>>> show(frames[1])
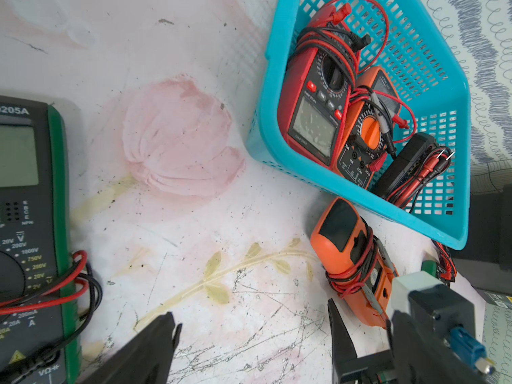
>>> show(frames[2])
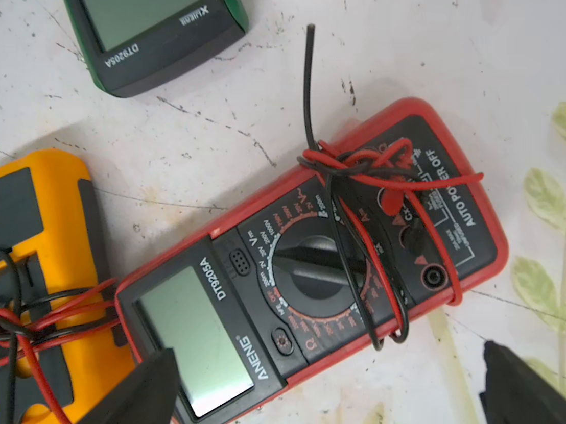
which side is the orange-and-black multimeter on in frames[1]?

Right.

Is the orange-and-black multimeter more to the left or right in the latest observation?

Left.

